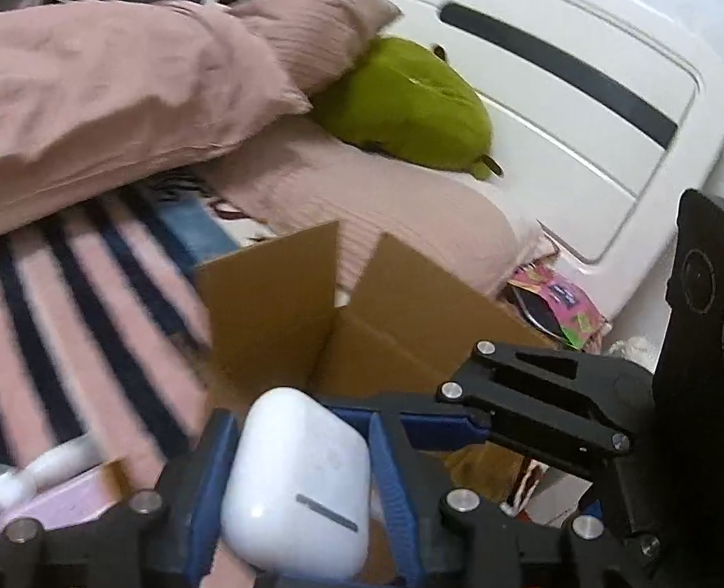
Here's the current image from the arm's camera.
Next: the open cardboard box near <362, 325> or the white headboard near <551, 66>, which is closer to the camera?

It's the open cardboard box.

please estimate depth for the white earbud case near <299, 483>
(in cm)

9.3 centimeters or so.

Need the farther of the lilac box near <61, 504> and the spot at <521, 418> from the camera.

The lilac box near <61, 504> sits farther back.

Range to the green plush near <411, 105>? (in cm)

About 66.2 centimeters.

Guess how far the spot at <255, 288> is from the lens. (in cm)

Roughly 25.0 centimeters from the viewpoint.

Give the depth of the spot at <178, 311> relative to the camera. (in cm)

40.8 centimeters or so.

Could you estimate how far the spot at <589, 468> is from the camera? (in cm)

Approximately 11.5 centimeters.

